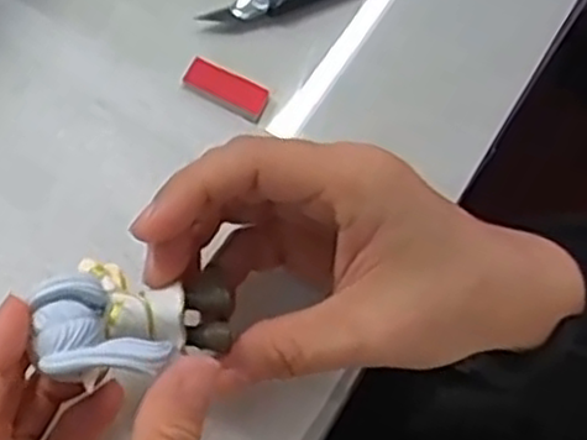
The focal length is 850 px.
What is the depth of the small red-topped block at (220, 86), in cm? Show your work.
Edges: (186, 68), (266, 109)
Physical size ≈ 3.6 cm
Apparent size = √((266 − 186)² + (109 − 68)²) = 90 px
Depth = focal length × physical size / apparent size = 850 × 3.6 / 90 = 34.0 cm
